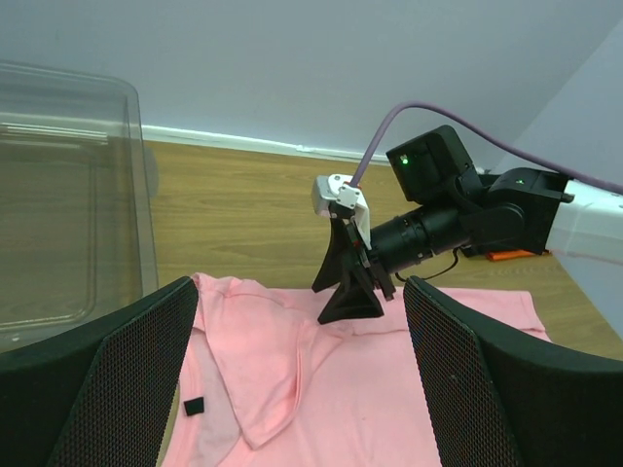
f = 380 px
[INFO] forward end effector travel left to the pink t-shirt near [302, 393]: 5.6 centimeters
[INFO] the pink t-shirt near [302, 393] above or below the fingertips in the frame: below
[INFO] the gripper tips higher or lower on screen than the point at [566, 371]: higher
